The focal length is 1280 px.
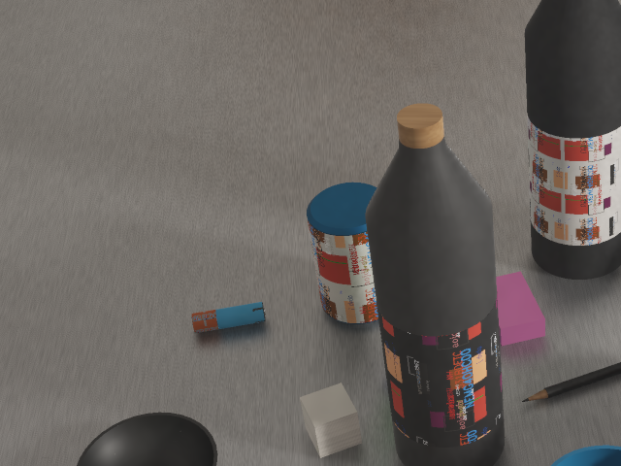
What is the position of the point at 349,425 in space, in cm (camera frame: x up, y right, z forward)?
(-15.4, 3.1, 101.9)

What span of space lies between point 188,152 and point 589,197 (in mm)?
486

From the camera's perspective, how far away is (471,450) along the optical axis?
97.3 centimetres

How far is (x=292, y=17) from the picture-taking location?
5.297 ft

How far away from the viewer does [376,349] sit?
112.0cm

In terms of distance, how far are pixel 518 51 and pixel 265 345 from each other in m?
0.537

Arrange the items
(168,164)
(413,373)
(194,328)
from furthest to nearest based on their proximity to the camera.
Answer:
(168,164) > (194,328) > (413,373)

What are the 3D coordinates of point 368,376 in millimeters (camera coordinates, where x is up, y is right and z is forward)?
(-123, 49, 1095)

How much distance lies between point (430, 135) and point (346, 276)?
301mm

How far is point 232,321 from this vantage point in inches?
45.53

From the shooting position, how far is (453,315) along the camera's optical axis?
0.886 metres

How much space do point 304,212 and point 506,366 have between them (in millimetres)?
303

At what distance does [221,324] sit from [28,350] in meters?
0.182

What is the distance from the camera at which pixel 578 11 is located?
1.007m

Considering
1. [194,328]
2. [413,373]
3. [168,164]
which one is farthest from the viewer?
[168,164]

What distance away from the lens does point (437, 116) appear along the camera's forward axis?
833 millimetres

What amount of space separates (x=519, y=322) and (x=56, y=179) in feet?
1.850

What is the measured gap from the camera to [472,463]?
0.982m

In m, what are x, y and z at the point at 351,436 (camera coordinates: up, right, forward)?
(-0.163, 0.033, 1.027)

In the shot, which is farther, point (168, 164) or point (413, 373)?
point (168, 164)

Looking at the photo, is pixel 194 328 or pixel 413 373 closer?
pixel 413 373

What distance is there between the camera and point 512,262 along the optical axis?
118.7 centimetres
